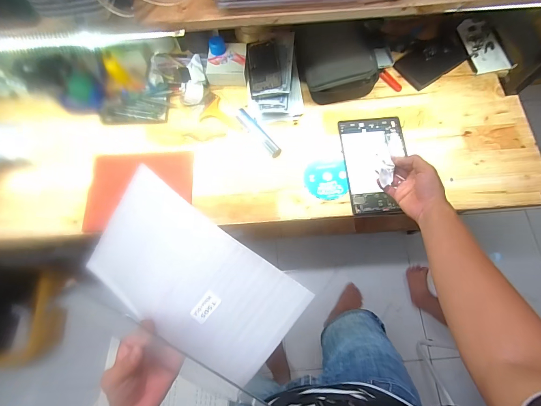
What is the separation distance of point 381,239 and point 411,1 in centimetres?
92.5

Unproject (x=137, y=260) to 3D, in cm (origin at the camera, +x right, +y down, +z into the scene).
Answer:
(-16.7, 7.3, 36.5)

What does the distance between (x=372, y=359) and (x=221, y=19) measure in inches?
25.90

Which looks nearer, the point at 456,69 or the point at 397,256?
the point at 456,69

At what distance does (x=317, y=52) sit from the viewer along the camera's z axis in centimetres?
74.6

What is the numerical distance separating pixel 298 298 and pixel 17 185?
980 millimetres

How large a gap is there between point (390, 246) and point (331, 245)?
242 millimetres

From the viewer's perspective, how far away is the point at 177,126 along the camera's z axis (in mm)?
744

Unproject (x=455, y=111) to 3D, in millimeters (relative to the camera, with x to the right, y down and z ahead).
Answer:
(465, -231, 730)

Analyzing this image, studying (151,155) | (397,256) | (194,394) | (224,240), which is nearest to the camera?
(224,240)

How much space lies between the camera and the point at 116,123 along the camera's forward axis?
0.729 meters

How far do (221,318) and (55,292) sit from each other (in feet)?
4.770

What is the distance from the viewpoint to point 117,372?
1.089 feet

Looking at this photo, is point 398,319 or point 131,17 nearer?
point 131,17

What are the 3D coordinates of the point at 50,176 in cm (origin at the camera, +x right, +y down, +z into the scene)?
(-73.7, -8.9, 97.0)

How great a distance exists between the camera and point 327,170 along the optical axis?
698mm

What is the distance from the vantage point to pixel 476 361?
32.1cm

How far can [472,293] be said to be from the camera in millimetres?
356

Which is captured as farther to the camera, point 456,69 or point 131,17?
point 456,69

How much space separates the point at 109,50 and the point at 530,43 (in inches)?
63.57

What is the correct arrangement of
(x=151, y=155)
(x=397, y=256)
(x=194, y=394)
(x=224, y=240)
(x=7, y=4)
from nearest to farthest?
(x=224, y=240)
(x=7, y=4)
(x=151, y=155)
(x=194, y=394)
(x=397, y=256)

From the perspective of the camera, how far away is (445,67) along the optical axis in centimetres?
75.3

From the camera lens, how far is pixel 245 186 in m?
0.707
